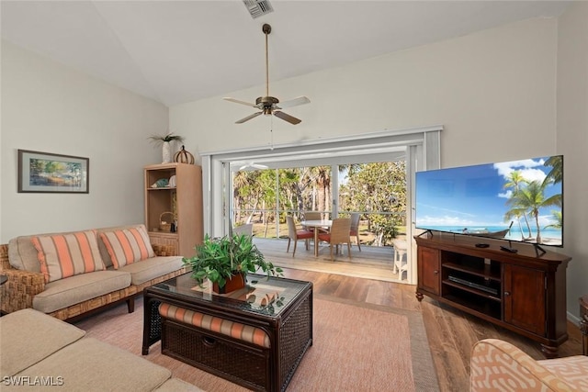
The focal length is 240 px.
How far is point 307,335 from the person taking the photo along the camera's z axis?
1.90 m

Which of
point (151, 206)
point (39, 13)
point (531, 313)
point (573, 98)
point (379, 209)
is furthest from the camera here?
point (379, 209)

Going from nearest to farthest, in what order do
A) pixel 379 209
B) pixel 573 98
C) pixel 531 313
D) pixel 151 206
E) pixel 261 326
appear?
pixel 261 326 → pixel 531 313 → pixel 573 98 → pixel 151 206 → pixel 379 209

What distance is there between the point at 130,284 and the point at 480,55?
15.0 feet

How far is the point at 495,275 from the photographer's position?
2096mm

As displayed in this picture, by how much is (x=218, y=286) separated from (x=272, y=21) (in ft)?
9.65

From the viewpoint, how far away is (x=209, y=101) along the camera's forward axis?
4.35 metres

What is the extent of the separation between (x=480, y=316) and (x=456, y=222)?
2.83 feet

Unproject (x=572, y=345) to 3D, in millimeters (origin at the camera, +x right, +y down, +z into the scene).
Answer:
(2166, 1163, 1880)

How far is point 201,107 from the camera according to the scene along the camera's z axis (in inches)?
173

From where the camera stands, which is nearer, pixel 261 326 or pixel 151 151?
pixel 261 326

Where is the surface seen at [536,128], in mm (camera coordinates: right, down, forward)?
(2521, -698, 2520)

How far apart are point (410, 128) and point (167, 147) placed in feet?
12.4

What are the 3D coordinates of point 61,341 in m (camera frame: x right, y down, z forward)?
(-1.18, 0.74, 1.22)

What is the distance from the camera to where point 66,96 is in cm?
326

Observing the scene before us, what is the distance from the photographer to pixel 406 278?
11.3 ft

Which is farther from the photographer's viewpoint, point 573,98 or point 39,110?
point 39,110

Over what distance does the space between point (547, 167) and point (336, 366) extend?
2243 mm

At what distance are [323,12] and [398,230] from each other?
14.6ft

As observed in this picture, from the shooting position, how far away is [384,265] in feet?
13.8

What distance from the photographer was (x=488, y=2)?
243 centimetres

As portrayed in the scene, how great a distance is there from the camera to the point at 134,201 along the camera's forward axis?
4.12m

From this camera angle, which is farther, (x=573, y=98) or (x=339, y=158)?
(x=339, y=158)
